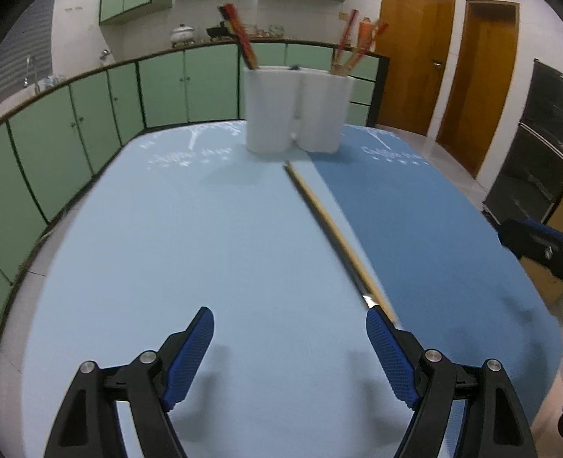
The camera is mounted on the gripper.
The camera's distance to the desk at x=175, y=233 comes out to 200 mm.
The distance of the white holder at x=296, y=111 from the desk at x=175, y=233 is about 222 mm.
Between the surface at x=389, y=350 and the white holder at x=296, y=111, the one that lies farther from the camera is the white holder at x=296, y=111.
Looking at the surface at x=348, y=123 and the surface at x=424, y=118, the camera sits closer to the surface at x=348, y=123.
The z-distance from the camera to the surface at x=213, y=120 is 1854 mm.
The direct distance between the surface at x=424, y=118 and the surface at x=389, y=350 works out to 3016 mm.
